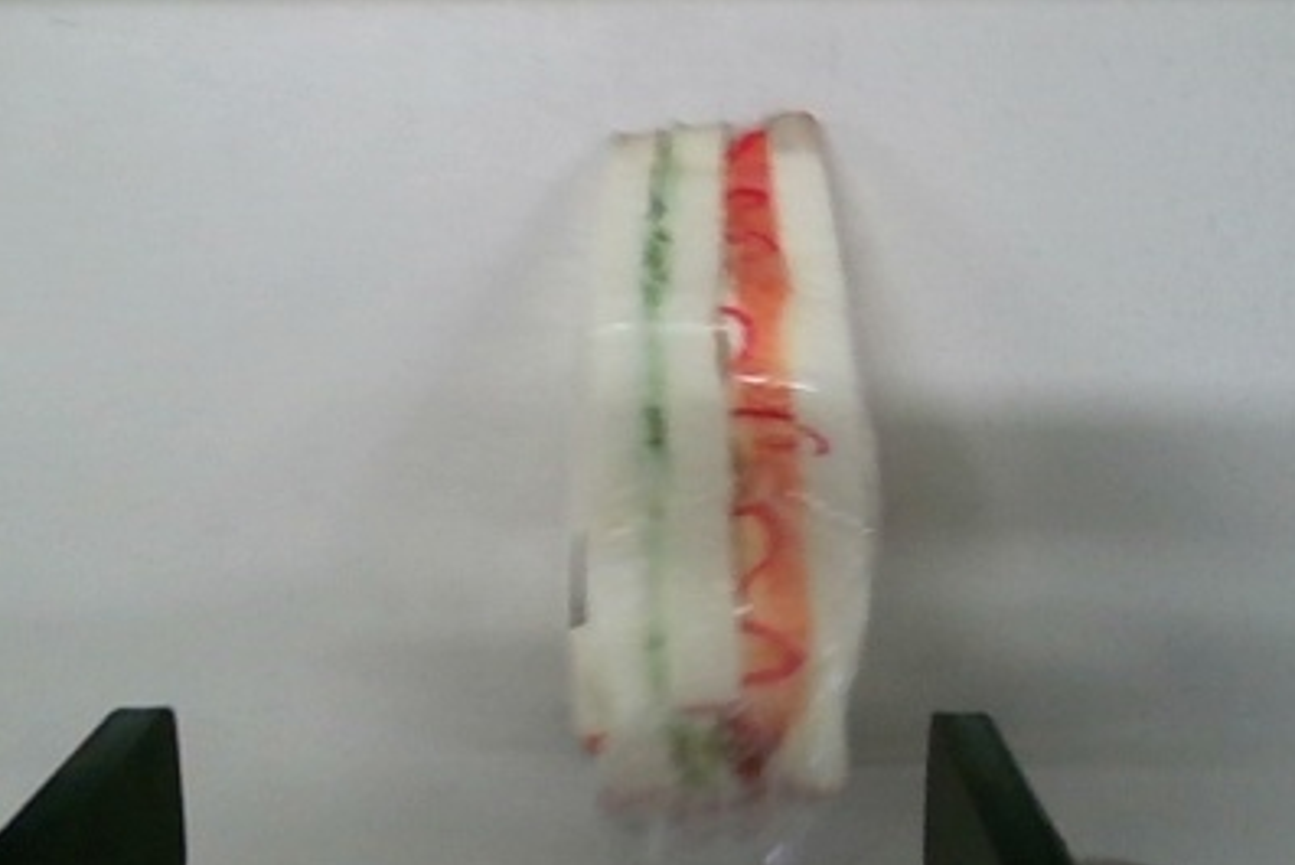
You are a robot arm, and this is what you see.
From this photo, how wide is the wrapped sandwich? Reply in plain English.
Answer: I'd estimate 5.4 centimetres.
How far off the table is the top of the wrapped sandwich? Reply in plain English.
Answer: It reaches 8.1 centimetres.
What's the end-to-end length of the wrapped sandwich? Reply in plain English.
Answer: Approximately 14.0 centimetres.
